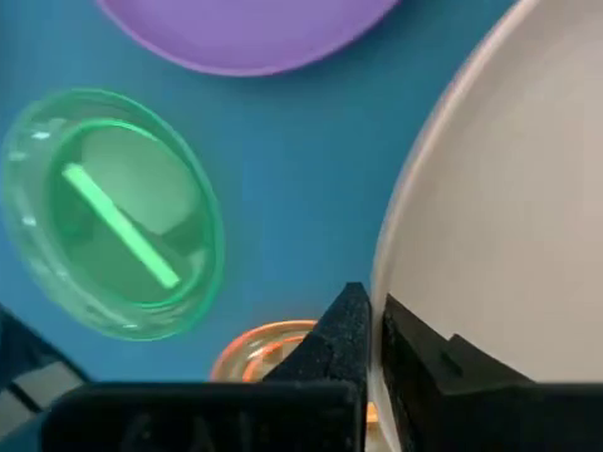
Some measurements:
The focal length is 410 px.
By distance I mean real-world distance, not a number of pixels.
**Now find how far pixel [376, 50] is from pixel [180, 148]. Reply in plain English.**
The estimated distance from pixel [376, 50] to pixel [180, 148] is 118 mm.

**In this picture, how far from the camera is pixel [395, 303]? Reply in plain English.**
Measured from the camera, pixel [395, 303] is 90 mm away.

**What's the range from the camera to pixel [476, 295]? Reply in plain English.**
Measured from the camera, pixel [476, 295] is 120 mm away.

**Compute the depth of pixel [427, 364] in camera coordinates. Reply in plain English.**
The z-distance from the camera to pixel [427, 364] is 63 mm.

**Kindly provide the distance between pixel [86, 318] and pixel [476, 295]. Reply in plain English.**
From pixel [86, 318] to pixel [476, 295] it is 267 mm.

**What depth does the camera see pixel [376, 50] at? Reply in plain English.**
Along the camera's viewing axis, pixel [376, 50] is 182 mm out.

